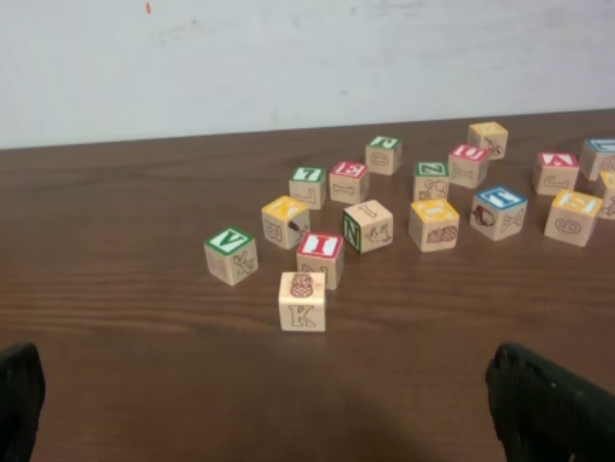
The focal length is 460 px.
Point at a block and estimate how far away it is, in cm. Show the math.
Position in the image: (301, 284)
Opposite edges: (301, 273), (301, 331)
Apparent span = 331 − 273 = 58 px
True span ≈ 3.9 cm
Distance = focal length × true span / apparent span = 460 × 3.9 / 58 = 30.9 cm
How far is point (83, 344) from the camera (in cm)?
32.9
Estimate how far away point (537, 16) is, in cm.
52.5
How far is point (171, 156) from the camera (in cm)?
58.6
